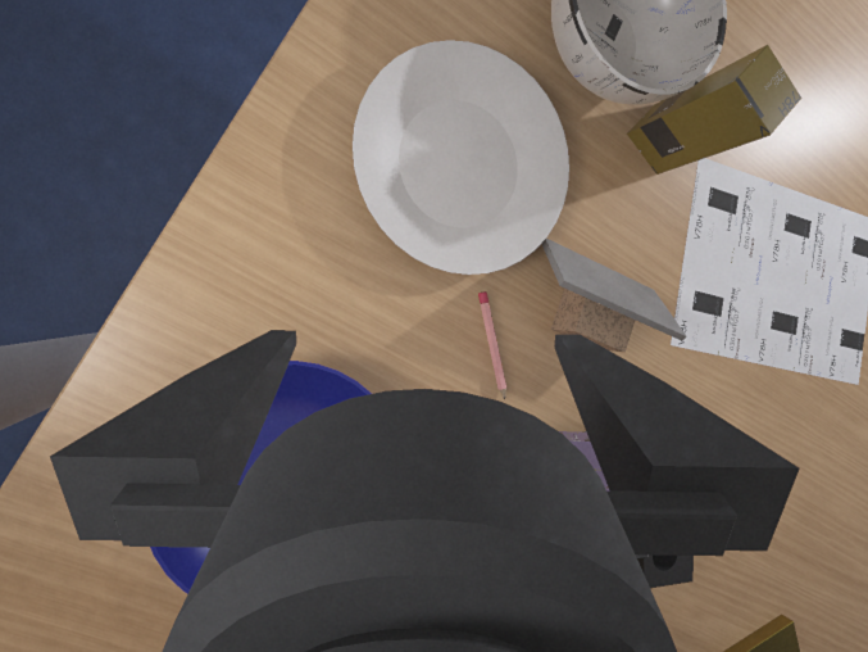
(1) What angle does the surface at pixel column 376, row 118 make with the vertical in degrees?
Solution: 63
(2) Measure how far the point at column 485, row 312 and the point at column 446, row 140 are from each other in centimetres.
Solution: 16.0
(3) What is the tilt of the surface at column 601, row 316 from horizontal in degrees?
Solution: 0
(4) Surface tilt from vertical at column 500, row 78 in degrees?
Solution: 63
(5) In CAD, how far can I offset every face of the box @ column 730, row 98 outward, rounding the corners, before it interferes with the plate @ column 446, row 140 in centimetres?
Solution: 9.0
